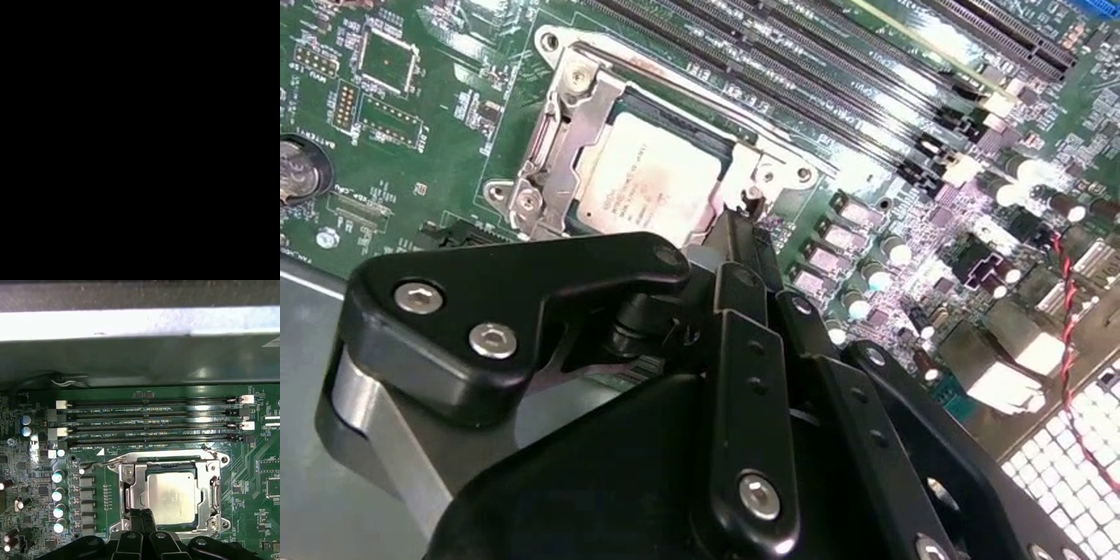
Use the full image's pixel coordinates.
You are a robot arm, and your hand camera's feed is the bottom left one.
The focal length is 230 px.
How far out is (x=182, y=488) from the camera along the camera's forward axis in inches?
7.36

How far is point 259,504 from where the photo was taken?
20.2 centimetres

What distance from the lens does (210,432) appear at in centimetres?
19.5

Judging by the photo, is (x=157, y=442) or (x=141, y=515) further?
(x=157, y=442)

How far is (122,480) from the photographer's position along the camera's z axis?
0.185m

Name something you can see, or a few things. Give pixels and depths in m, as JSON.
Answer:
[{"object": "thin silvery cpu cover", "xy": [131, 491], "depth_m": 0.185}, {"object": "small flat square cpu", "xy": [172, 498], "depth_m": 0.186}, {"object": "green motherboard", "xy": [266, 455], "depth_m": 0.202}]

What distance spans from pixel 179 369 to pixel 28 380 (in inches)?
3.70

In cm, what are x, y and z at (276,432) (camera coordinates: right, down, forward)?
(11.6, 1.1, 20.2)

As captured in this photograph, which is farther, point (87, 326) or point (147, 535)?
point (147, 535)

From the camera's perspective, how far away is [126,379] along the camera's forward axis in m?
0.165

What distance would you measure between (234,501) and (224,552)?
113 mm

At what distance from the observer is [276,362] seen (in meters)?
0.128

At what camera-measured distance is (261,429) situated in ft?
0.659

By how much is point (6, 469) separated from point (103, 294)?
186 mm

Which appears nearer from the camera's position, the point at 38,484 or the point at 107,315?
the point at 107,315

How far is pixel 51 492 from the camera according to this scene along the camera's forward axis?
0.610 ft

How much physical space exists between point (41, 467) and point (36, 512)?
0.038m

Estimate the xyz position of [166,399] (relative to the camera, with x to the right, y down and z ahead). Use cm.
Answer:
(2.2, -1.7, 19.2)
